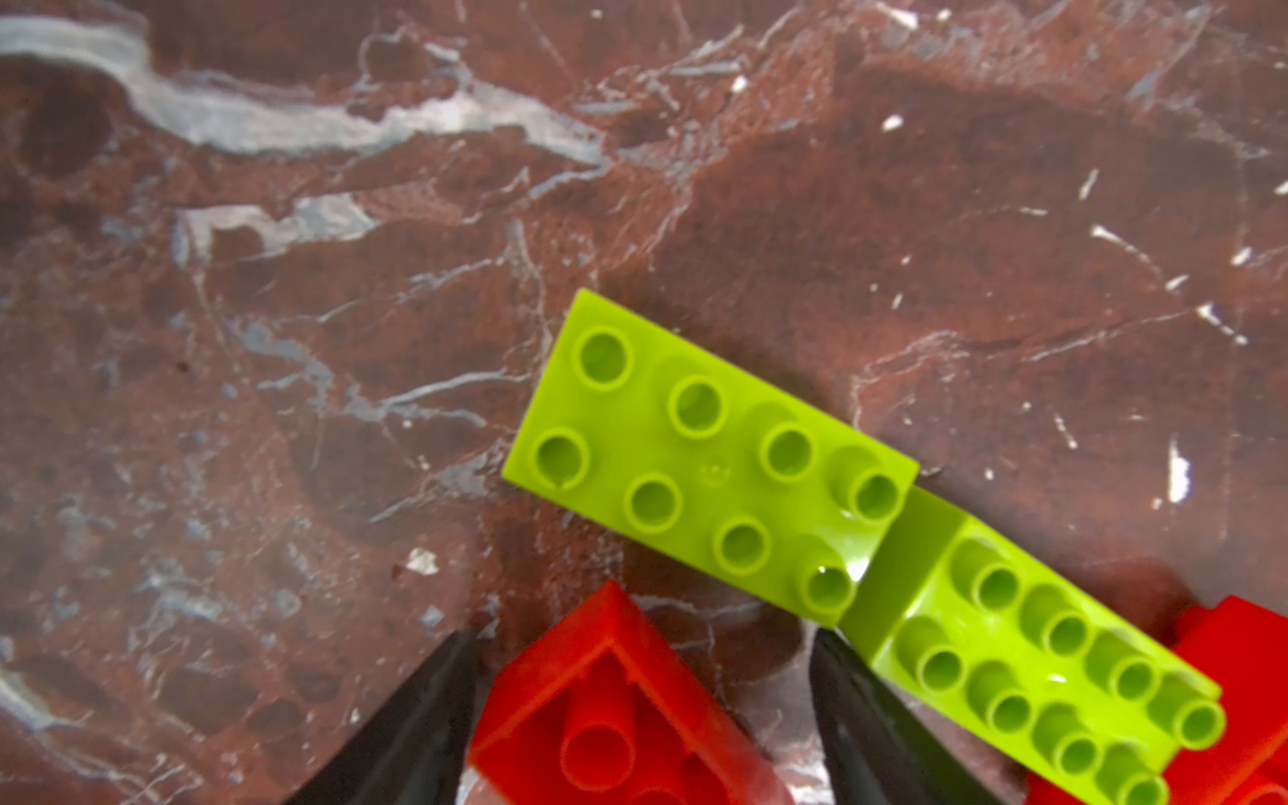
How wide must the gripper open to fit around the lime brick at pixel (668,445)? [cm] 3.1 cm
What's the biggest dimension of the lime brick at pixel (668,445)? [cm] 6.2 cm
